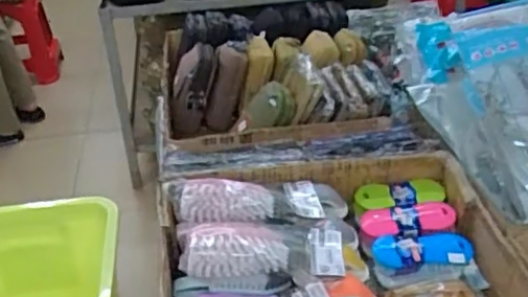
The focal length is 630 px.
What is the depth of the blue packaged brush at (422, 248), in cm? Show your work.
Opposite edges: (371, 253), (473, 248)
Physical size across the line of sight ≈ 15.5 cm
Size in pixels = sqrt((473 - 371)^2 + (253 - 248)^2) = 102 px
Distance = focal length * physical size / size in pixels = 630 * 15.5 / 102 = 95.7 cm
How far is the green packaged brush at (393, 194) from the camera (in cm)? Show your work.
Opposite edges: (353, 198), (444, 188)
Physical size across the line of sight ≈ 15.5 cm
Size in pixels = sqrt((444 - 353)^2 + (198 - 188)^2) = 92 px
Distance = focal length * physical size / size in pixels = 630 * 15.5 / 92 = 106.1 cm
